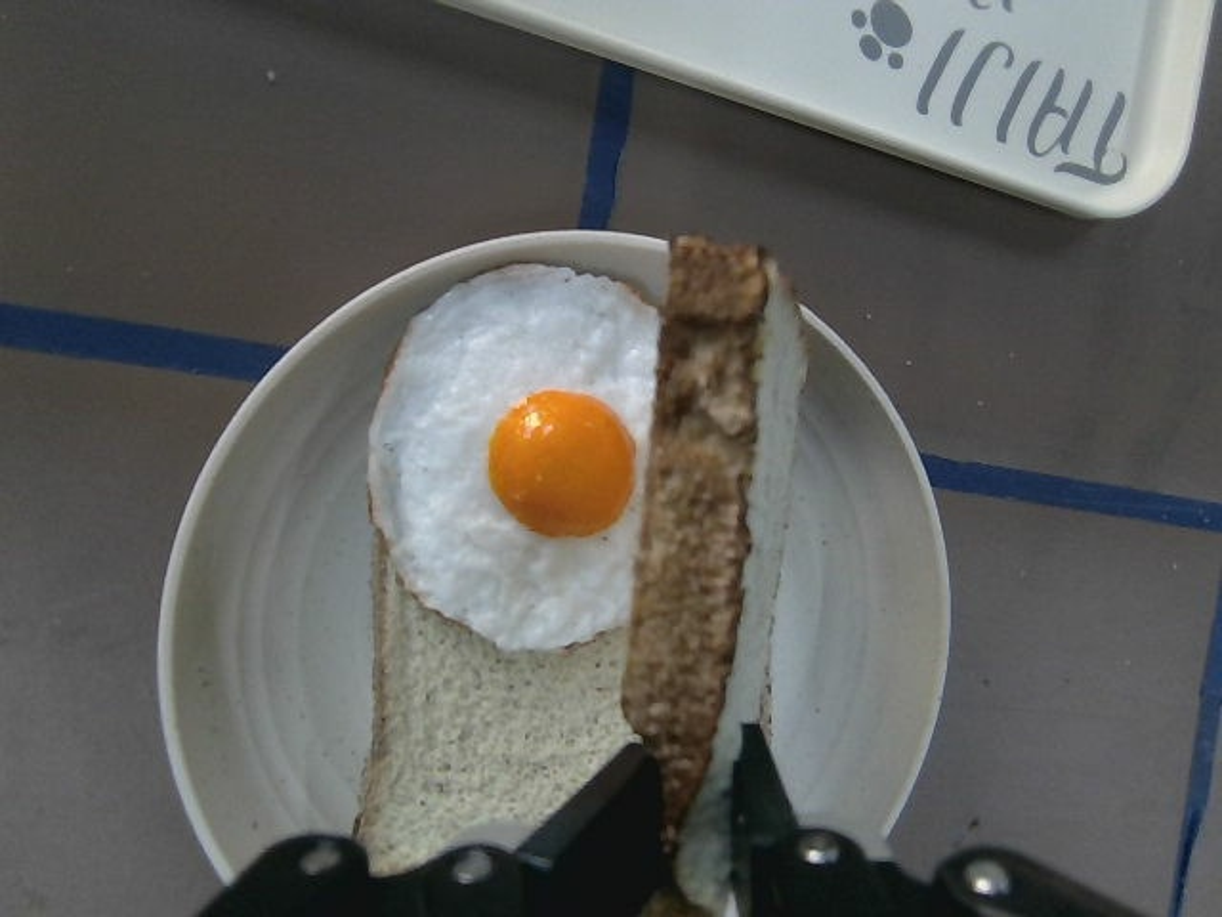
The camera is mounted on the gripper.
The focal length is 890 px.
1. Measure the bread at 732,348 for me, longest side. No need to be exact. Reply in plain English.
Probably 9 cm.
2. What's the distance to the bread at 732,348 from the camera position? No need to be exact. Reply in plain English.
That's 13 cm.
